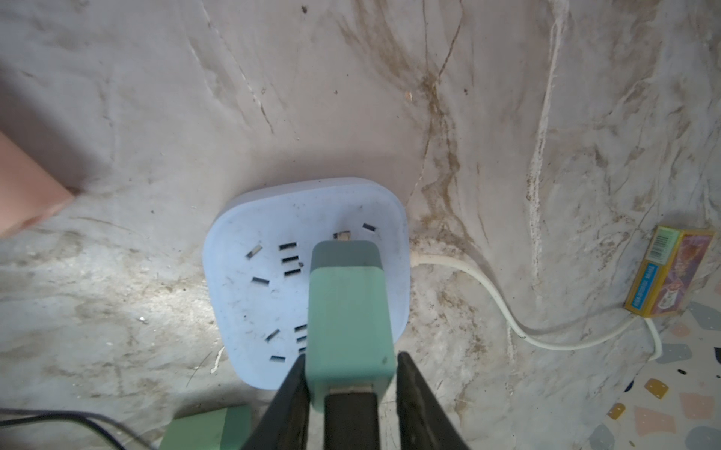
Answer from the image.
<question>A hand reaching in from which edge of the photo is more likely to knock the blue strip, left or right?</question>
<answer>right</answer>
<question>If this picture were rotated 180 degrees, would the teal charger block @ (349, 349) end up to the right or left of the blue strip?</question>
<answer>right</answer>
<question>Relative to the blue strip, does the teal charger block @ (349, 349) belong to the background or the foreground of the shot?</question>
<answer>the foreground</answer>
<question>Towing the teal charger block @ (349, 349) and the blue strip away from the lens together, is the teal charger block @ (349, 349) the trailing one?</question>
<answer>yes</answer>
